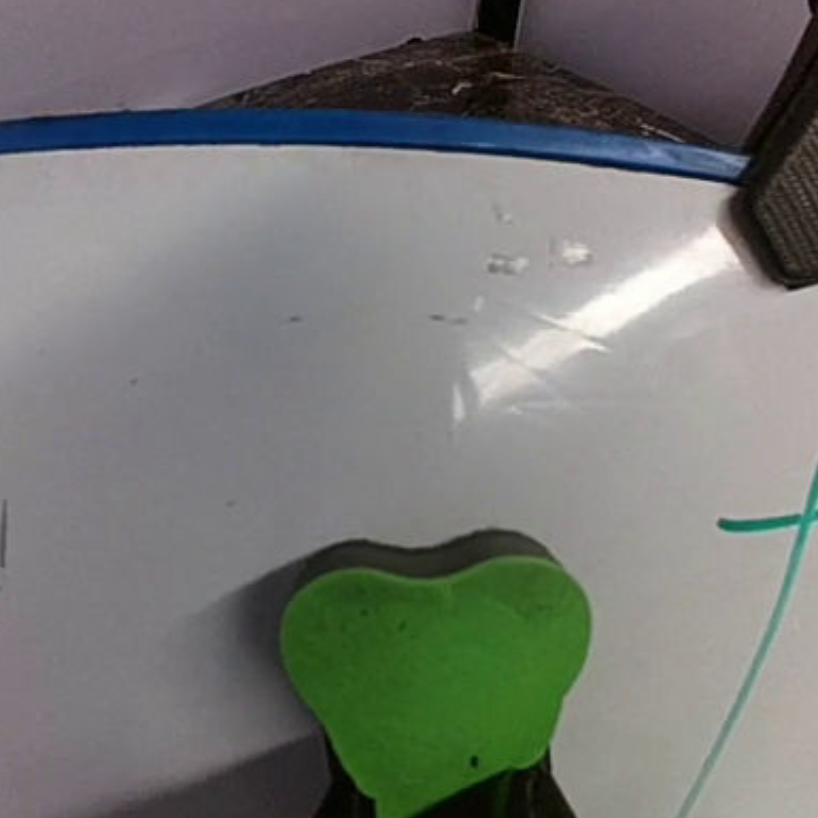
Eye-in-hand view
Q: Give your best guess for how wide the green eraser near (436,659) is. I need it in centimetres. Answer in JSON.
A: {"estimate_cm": 3.7}
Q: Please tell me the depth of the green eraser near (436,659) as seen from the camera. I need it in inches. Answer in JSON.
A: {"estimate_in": 3.4}
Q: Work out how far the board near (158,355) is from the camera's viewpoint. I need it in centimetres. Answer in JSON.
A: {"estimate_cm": 9.9}
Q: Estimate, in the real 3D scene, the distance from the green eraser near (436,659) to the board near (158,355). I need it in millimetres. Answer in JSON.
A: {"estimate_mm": 56}
